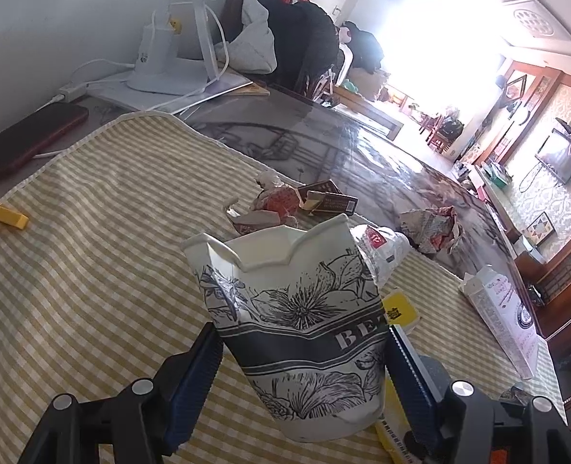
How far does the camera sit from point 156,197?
25.0 cm

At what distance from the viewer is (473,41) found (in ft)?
11.07

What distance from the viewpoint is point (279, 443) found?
14.2cm

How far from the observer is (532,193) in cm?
245.2

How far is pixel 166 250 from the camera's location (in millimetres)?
214

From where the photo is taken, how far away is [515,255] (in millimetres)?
2047

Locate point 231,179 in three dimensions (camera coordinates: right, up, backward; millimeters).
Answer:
(-58, 56, -310)

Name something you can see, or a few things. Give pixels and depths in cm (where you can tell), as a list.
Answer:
- crumpled paper cup (298, 298): 10.2 cm
- phone (29, 139)
- yellow checked cloth (86, 269): 17.4 cm

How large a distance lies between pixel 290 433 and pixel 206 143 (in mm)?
330

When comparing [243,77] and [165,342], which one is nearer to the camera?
[165,342]

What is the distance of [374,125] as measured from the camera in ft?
6.20

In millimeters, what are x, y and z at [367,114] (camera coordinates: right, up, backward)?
(569, 839, -1936)

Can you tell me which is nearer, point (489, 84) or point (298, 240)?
point (298, 240)

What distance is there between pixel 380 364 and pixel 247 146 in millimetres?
343

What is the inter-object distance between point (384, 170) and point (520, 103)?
4460 mm

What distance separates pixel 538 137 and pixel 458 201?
3582 millimetres

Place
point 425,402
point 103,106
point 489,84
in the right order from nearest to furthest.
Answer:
point 425,402
point 103,106
point 489,84

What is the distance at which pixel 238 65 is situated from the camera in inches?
24.33
